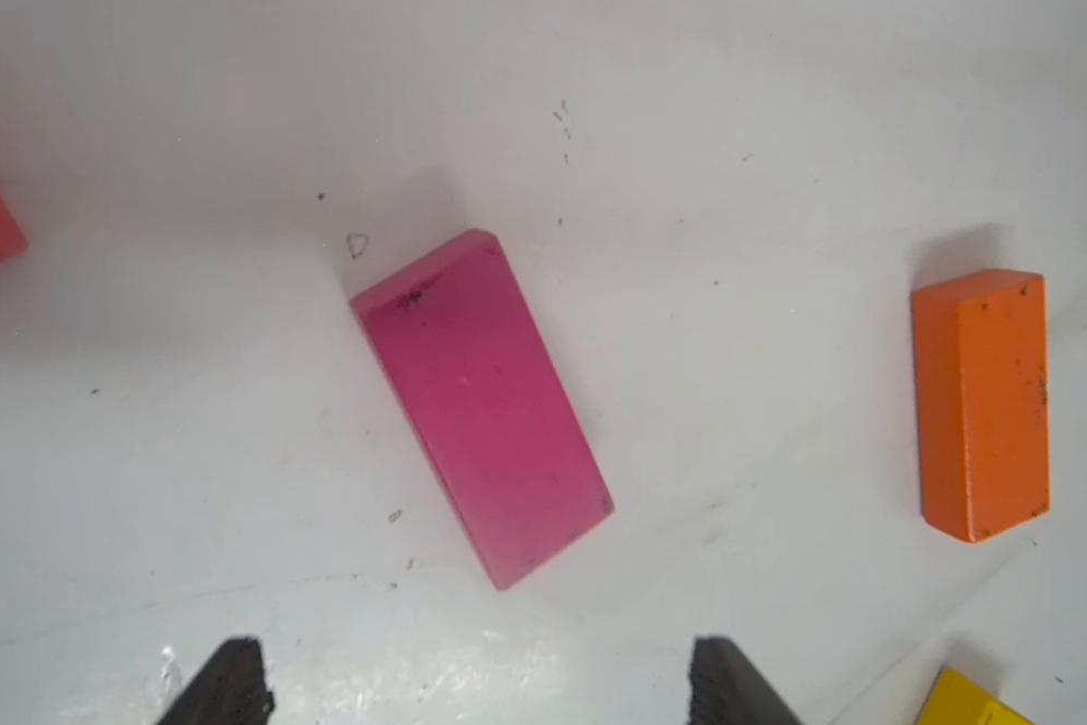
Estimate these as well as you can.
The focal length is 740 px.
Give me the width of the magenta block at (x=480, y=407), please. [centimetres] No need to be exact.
3 cm.
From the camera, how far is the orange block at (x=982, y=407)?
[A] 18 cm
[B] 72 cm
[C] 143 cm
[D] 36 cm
A
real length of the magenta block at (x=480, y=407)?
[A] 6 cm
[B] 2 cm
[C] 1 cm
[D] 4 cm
A
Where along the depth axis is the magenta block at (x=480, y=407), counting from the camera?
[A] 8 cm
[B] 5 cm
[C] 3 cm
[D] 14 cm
D
